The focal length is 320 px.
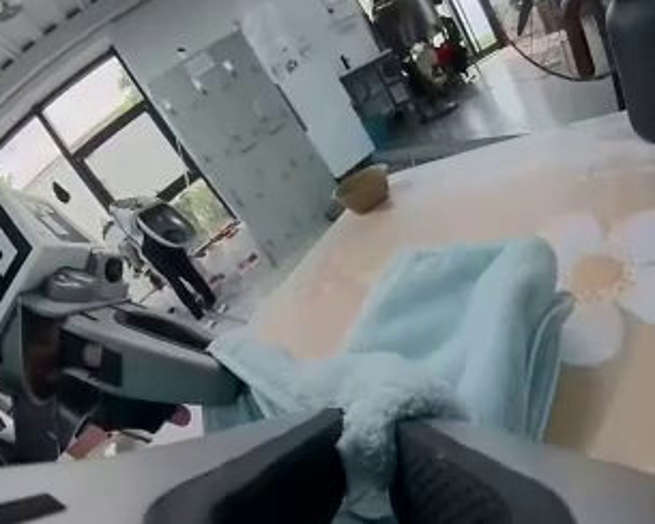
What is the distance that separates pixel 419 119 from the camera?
3148 millimetres

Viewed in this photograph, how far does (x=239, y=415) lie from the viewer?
0.568 ft

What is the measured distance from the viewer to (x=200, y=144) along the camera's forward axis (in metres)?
2.511

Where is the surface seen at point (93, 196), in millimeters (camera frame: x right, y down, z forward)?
(-2318, -617, 2848)

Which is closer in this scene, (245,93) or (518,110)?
(518,110)

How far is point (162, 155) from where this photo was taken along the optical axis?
2967 mm

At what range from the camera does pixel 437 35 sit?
126.06 inches

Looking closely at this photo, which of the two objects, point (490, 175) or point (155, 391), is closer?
point (155, 391)

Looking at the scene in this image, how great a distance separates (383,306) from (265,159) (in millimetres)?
2696

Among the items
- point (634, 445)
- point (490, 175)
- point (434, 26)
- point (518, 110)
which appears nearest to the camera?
point (634, 445)

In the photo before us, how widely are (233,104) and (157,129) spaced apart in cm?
95.9

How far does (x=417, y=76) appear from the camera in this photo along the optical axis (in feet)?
10.602

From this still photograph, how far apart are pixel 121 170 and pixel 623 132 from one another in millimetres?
3593

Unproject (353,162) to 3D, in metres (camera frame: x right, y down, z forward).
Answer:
(0.236, -0.958, 3.001)

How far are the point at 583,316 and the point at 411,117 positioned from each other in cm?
355.3

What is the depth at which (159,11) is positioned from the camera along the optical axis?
237.6 centimetres

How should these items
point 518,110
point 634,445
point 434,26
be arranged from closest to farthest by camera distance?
1. point 634,445
2. point 518,110
3. point 434,26

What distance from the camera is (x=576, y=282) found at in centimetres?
21.4

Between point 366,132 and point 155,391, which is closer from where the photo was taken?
point 155,391

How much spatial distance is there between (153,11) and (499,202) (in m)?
3.496

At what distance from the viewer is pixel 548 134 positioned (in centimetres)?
41.5

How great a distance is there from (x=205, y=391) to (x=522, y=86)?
3.166m

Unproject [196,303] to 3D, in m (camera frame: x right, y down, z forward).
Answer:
(-1.097, 0.351, 2.644)
